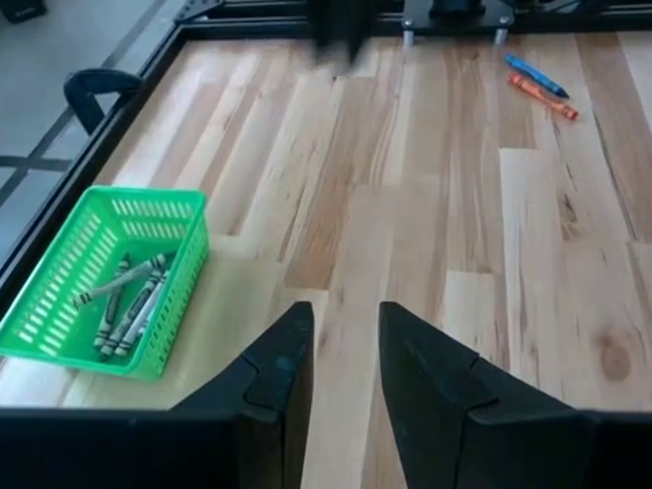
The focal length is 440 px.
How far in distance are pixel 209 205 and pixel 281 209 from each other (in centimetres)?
7.2

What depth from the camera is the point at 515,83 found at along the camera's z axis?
0.47 meters

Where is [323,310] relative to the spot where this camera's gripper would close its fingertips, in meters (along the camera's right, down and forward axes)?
(-0.008, 0.030, 0.228)

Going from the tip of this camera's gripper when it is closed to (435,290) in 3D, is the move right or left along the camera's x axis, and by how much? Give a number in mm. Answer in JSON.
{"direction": "right", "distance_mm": 77}

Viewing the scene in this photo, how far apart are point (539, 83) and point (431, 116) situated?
0.393ft

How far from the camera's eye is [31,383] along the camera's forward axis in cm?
32.5

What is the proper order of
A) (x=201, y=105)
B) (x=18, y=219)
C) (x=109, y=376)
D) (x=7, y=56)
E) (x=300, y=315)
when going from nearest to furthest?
(x=300, y=315) < (x=109, y=376) < (x=201, y=105) < (x=18, y=219) < (x=7, y=56)

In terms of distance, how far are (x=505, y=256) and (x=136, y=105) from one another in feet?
1.45

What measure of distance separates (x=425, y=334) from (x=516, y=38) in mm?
554

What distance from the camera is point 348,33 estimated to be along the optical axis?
0.25 metres

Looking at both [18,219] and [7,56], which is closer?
[18,219]

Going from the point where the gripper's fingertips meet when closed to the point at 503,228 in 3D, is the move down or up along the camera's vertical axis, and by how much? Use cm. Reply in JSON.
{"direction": "up", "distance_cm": 3.3}

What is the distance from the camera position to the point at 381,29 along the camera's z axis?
558mm

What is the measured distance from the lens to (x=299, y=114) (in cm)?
48.6

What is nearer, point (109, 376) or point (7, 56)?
point (109, 376)

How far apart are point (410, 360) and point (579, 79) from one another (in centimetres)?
50.4

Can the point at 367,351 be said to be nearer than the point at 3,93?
Yes

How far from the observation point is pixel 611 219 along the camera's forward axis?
0.36 metres

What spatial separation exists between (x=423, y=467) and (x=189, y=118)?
0.50m

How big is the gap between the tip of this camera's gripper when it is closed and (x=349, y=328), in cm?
22.1

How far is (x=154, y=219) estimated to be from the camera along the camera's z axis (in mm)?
375

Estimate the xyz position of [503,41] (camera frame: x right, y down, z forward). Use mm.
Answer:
(206, -237, 520)

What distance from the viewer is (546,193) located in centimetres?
38.3

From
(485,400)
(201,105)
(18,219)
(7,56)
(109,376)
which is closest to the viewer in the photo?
(485,400)

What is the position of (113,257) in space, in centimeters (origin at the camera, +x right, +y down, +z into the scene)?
(-19.0, 1.2, 38.4)

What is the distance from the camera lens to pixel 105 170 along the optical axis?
0.47 m

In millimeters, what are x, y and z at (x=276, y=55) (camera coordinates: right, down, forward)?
(-64, -244, 566)
